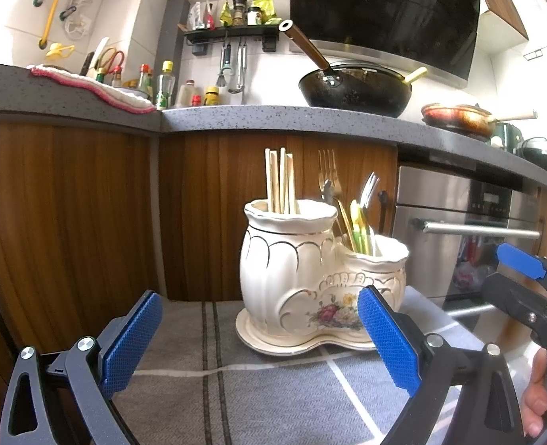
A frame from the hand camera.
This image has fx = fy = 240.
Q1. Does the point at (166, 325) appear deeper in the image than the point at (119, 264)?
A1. No

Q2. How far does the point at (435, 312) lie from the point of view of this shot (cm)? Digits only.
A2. 30.1

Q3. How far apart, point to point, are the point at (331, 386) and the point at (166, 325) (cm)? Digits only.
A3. 20.3

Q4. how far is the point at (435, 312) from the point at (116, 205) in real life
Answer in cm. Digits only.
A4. 52.8

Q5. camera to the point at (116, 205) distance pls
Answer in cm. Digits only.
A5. 32.9

